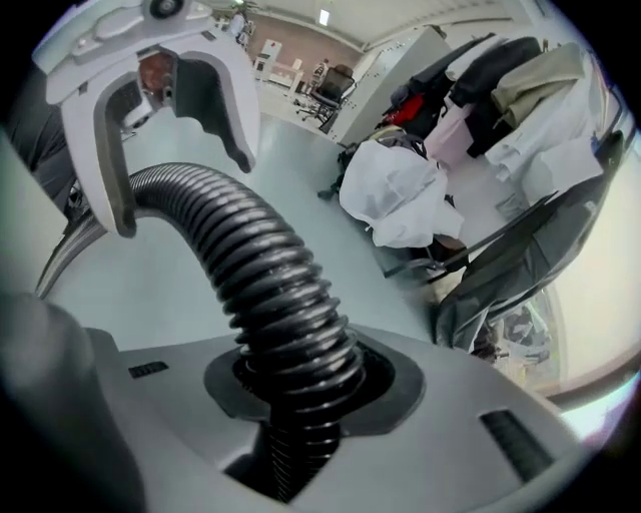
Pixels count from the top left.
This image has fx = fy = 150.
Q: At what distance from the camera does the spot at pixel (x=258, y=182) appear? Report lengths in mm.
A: About 539 mm.
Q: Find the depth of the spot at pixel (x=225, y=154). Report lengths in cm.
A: About 53.0 cm.
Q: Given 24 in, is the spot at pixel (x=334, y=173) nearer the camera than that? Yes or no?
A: No.
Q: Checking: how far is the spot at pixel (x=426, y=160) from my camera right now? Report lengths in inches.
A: About 19.6 in.
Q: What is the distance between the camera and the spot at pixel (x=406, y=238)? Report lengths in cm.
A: About 57.5 cm.
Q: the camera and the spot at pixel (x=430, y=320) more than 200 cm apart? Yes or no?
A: No.
